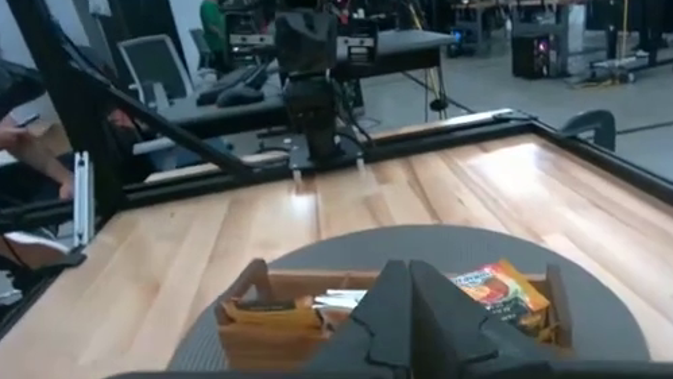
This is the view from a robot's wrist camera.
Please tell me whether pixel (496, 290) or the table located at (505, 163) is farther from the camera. My answer is the table located at (505, 163).
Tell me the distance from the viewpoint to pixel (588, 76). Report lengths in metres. Roughly 4.529 m from the viewpoint.
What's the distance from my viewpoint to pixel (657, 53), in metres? The camera is 4.751 m from pixel (657, 53).
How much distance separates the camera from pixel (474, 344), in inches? Looks like 2.5 in.
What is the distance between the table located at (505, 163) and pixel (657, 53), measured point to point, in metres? roughly 5.544 m
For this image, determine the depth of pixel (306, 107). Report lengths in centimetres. Roughly 70.5 cm.
